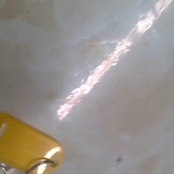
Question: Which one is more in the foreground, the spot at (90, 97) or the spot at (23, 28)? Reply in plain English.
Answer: The spot at (23, 28) is nearer the lens.

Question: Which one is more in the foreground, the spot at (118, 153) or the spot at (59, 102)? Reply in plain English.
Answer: The spot at (59, 102) is nearer the lens.

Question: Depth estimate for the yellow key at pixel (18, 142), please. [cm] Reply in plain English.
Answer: About 11.8 centimetres from the camera.

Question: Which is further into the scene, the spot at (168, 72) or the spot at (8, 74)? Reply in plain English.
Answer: The spot at (168, 72) is the farther one.

